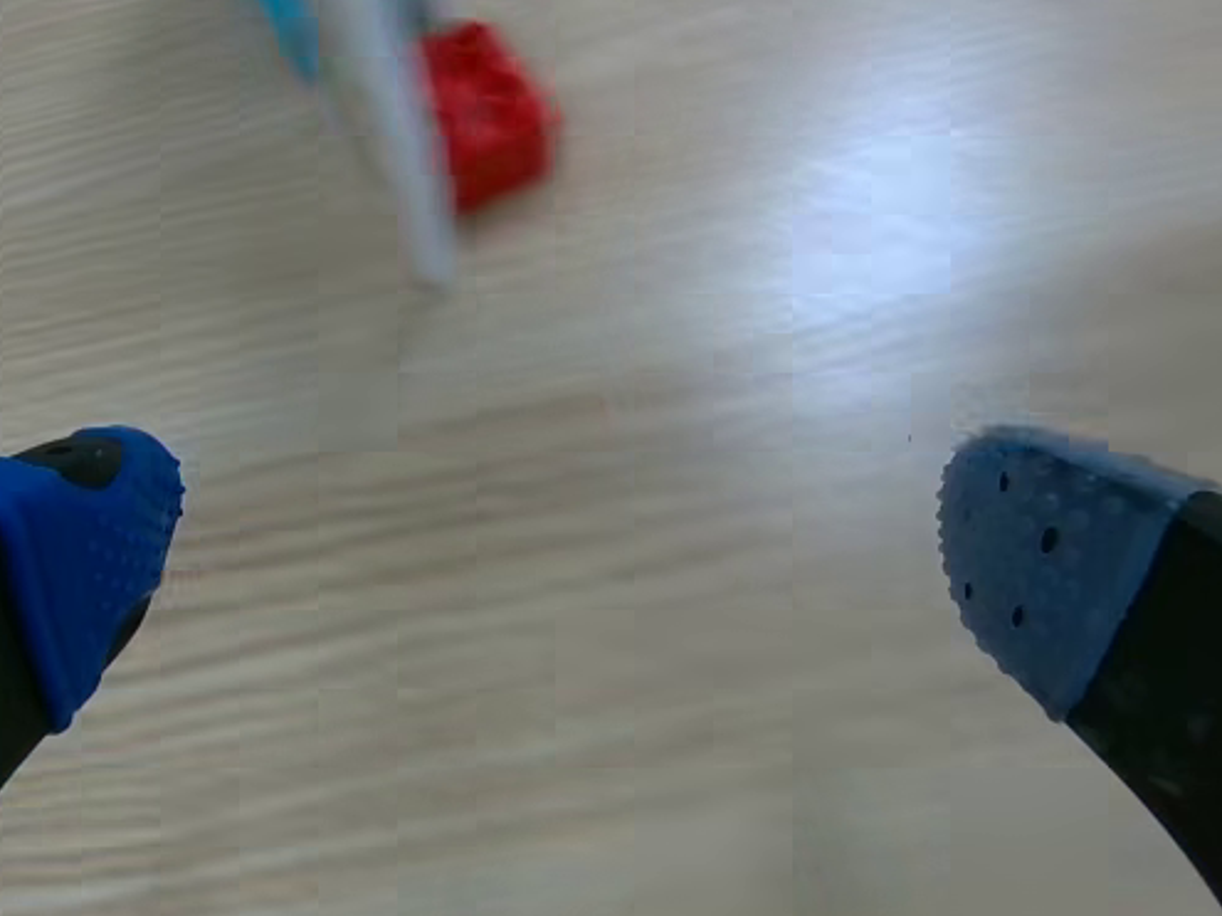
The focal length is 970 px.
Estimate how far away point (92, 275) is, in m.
0.23
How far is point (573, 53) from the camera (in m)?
0.23
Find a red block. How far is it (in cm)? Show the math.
Location: (494, 114)
Edges: (475, 23), (514, 191)
Size in the image = √((514 - 475)² + (191 - 23)²) = 172 px
Real size ≈ 4.0 cm
Depth = focal length · real size / size in the image = 970 · 4.0 / 172 = 22.6 cm
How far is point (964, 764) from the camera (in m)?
0.17
